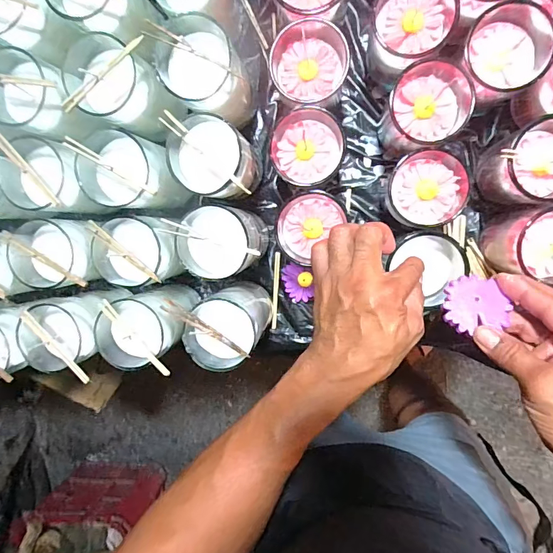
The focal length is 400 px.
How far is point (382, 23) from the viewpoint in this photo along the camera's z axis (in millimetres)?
361

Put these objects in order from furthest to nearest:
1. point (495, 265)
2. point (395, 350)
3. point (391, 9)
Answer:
point (495, 265)
point (391, 9)
point (395, 350)

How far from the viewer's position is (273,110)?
447 mm

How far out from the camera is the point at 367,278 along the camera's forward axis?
12.20 inches

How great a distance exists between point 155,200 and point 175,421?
109.4cm

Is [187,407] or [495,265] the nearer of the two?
[495,265]

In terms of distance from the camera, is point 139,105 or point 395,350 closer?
point 395,350

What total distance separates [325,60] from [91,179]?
0.808 ft

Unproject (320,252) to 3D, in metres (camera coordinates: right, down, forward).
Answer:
(0.038, -0.021, 0.344)

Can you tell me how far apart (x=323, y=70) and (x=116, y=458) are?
1.355m

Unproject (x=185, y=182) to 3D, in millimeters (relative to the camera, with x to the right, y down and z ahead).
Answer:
(-80, -82, 347)

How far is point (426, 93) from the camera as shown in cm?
35.9

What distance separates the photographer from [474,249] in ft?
1.428

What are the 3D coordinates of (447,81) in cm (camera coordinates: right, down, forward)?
(15.6, -17.8, 36.1)

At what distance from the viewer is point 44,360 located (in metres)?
0.389

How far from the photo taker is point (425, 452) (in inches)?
19.60

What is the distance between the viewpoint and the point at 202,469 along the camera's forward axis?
1.054 feet

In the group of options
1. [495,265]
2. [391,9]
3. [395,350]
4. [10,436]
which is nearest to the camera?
[395,350]

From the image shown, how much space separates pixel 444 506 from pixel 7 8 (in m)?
0.650

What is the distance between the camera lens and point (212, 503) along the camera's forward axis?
30.3 centimetres

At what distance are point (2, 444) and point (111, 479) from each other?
389 millimetres

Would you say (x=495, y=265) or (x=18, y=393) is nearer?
(x=495, y=265)

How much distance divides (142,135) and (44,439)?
4.404 feet
